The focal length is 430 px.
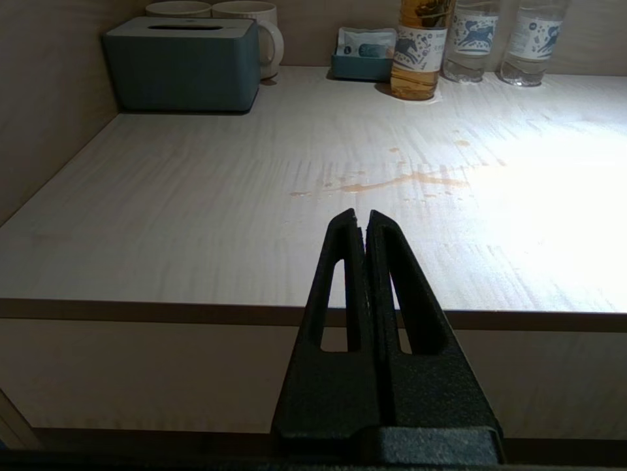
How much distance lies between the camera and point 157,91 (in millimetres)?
462

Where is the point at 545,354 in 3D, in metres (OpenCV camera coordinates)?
(0.158, 0.081, 0.283)

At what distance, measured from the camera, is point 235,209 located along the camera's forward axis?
0.346 meters

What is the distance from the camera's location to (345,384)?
0.253 feet

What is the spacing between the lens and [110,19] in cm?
44.9

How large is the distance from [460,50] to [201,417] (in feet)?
1.786

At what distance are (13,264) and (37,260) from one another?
1.5 centimetres

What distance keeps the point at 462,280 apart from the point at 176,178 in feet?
0.840

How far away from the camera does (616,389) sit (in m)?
0.305

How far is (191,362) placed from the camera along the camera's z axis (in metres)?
0.304

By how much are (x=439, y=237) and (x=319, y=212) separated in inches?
3.75

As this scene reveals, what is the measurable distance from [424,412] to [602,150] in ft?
1.581

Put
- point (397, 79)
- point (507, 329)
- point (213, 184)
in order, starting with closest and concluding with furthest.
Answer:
point (507, 329), point (213, 184), point (397, 79)

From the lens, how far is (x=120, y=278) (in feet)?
0.941

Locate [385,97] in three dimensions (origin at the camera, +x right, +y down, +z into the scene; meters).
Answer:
(0.093, -0.175, 0.541)

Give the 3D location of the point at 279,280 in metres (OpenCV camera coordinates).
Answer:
(-0.022, 0.030, 0.284)

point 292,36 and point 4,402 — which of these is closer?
point 4,402

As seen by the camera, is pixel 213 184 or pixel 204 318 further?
pixel 213 184

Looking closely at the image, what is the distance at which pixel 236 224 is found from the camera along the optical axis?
331 millimetres

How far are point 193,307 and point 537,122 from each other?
17.36 inches

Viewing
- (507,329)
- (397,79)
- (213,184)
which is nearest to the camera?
(507,329)

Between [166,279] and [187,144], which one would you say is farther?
[187,144]

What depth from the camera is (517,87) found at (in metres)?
0.585
